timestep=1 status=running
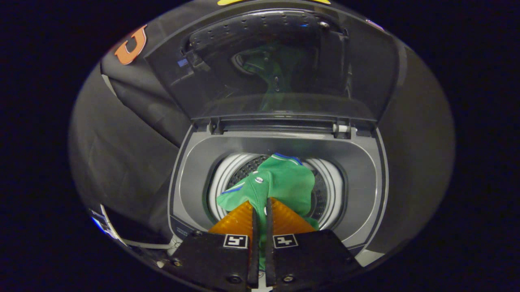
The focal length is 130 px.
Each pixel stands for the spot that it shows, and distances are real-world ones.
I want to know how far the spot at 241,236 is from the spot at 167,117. approx 88.8 centimeters
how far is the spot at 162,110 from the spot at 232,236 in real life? About 86.2 centimeters apart.
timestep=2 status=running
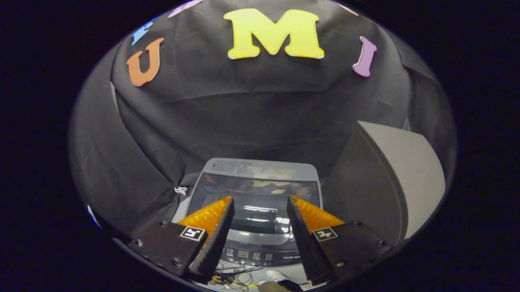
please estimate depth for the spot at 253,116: Looks like 57.9 centimeters.
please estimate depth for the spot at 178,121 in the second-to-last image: Roughly 73.4 centimeters from the viewpoint.
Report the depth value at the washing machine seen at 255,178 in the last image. The depth is 34.4 centimeters.
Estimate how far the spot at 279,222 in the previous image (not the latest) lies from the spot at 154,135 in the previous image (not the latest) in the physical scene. I'd say 91.5 centimeters.
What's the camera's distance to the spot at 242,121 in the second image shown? The depth is 59.9 centimeters.
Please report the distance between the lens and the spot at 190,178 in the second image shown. Somewhere near 96.7 centimeters.
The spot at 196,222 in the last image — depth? Approximately 8.4 centimeters.
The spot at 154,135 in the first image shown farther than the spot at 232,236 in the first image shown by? It's 56.0 centimeters farther away.
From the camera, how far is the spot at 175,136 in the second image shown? Roughly 64.4 centimeters from the viewpoint.
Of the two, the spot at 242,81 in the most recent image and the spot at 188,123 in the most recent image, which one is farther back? The spot at 188,123 in the most recent image is the farther one.
